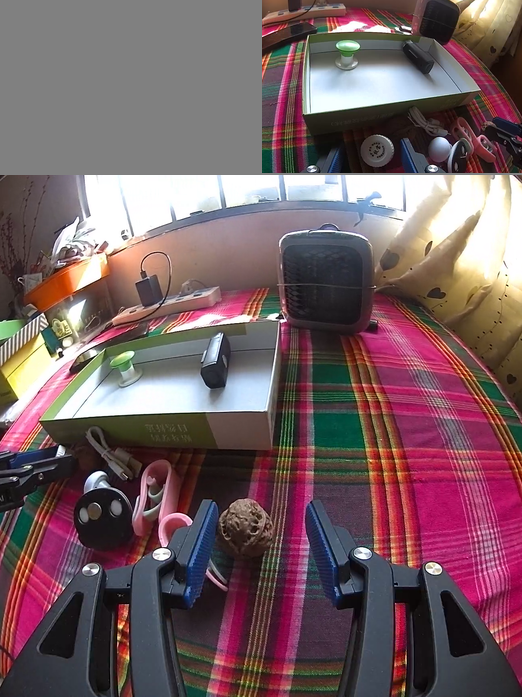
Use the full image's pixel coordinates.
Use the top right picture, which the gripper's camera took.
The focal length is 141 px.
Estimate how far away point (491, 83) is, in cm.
28.0
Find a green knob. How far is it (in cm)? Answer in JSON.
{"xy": [347, 54], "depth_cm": 17.4}
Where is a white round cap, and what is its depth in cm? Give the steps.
Location: (377, 151)
Edge pixels: (360, 151), (394, 151)
Size in pixels = 394 - 360 = 34 px
Real size: about 2.8 cm
Depth = focal length * real size / size in pixels = 141 * 2.8 / 34 = 11.6 cm
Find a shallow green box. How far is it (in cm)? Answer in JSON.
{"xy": [362, 118], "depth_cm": 12.4}
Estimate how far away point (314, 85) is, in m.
0.160
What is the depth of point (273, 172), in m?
0.095
